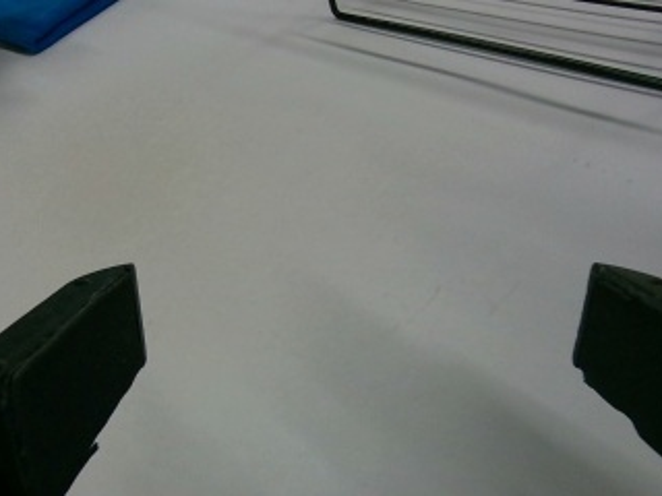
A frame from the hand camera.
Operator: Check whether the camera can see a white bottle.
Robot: No
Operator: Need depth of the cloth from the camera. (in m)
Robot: 0.354 m
